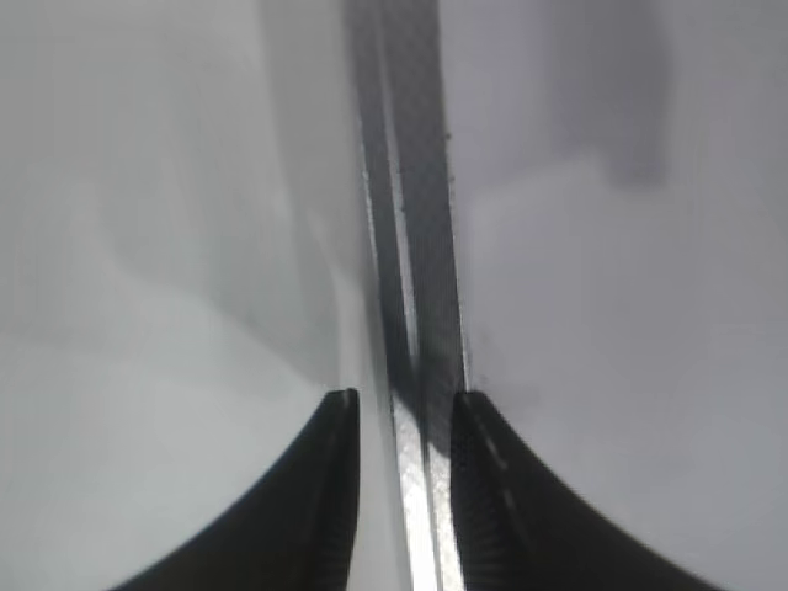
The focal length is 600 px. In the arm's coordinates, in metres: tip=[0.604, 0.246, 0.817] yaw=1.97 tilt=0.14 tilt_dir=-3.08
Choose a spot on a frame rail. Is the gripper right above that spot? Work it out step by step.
Frame rail: at (414, 246)
Spot straight below the gripper: (403, 422)
Gap right in the image: about 0.002 m
Gap up in the image: about 0.039 m
Image right, in the arm's axes = (cos(yaw), sin(yaw)) = (cos(1.97), sin(1.97)) = (-0.389, 0.921)
Image up, in the arm's axes = (-sin(yaw), cos(yaw)) = (-0.921, -0.389)
Move = gap right * image right + gap up * image up = 0.002 * (-0.389, 0.921) + 0.039 * (-0.921, -0.389) = (-0.037, -0.013) m
Goal = tip + move = (0.604, 0.246) + (-0.037, -0.013) = (0.567, 0.233) m
Distance to move = sqrt((-0.037)^2 + (-0.013)^2) = 0.039 m
Lined up (within 0.02 m)? 0.039 >= 0.02, so no
